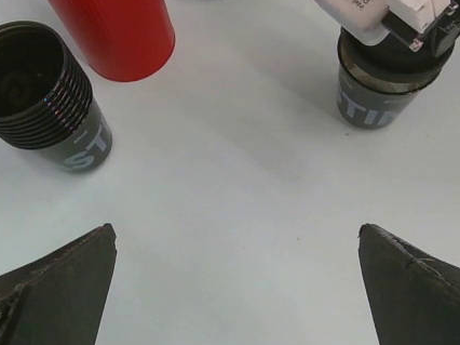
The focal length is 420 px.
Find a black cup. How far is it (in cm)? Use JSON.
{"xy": [22, 82], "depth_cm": 37.0}
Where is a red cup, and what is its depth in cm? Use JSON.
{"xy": [108, 0], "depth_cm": 36.4}
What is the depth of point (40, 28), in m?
0.331
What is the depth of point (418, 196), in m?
0.404
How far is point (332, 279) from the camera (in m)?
0.382
